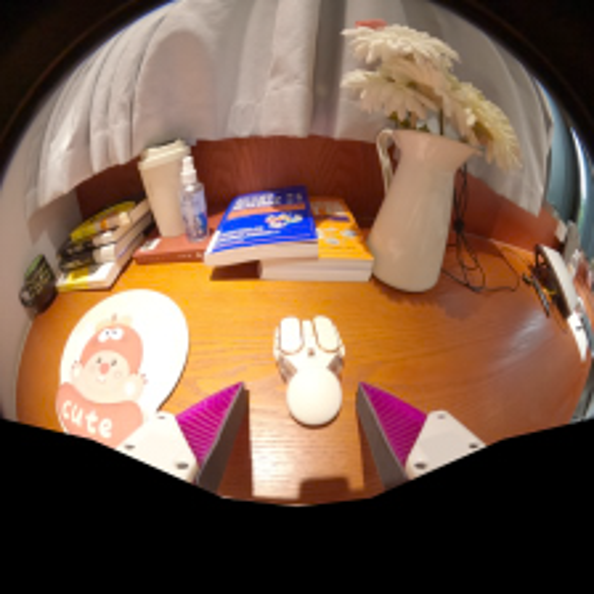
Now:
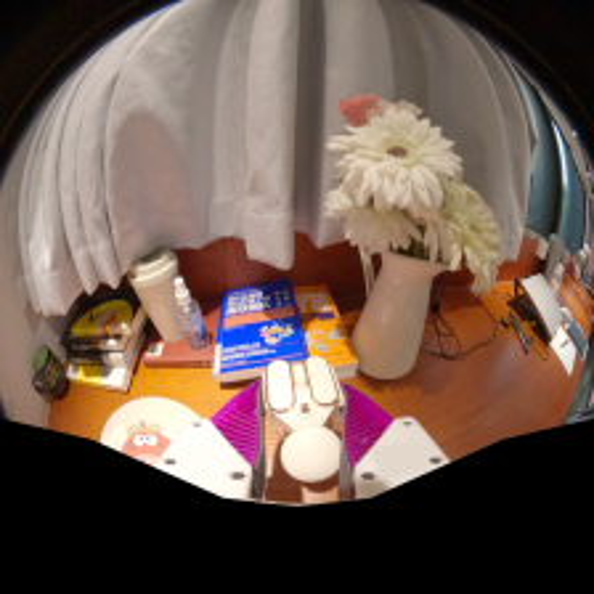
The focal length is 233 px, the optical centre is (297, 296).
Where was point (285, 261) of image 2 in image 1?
[299, 128]
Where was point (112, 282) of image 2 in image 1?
[121, 158]
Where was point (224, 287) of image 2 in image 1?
[234, 191]
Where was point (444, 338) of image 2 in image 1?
[467, 270]
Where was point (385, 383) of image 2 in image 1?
[404, 294]
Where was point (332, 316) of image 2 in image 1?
[347, 220]
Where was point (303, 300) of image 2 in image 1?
[317, 206]
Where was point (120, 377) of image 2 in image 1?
[106, 271]
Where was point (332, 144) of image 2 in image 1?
[345, 32]
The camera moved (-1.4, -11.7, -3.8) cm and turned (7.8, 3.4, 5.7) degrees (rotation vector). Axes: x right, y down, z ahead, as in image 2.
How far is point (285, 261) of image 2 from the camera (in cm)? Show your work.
Match in image 1: (299, 128)
Lens distortion: too large to triangulate
Depth by eye ≈ 27.6 cm
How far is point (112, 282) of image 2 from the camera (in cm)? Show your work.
Match in image 1: (121, 158)
Lens distortion: too large to triangulate
Depth by eye ≈ 24.5 cm
